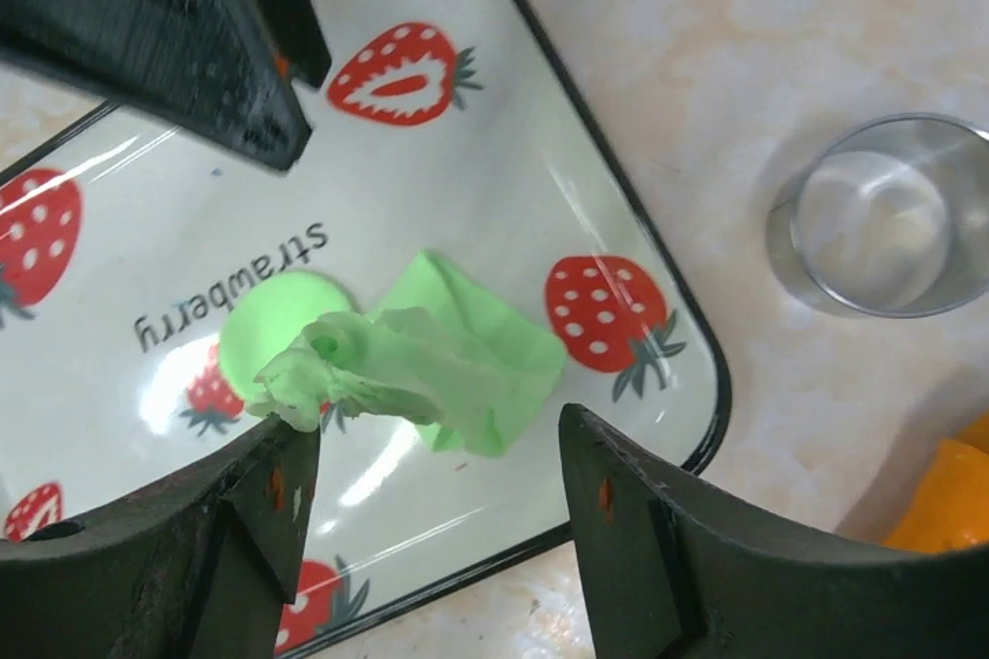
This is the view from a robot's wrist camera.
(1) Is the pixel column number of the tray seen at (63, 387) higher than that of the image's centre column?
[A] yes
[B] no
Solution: B
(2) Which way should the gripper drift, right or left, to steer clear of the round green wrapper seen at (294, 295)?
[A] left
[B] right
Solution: B
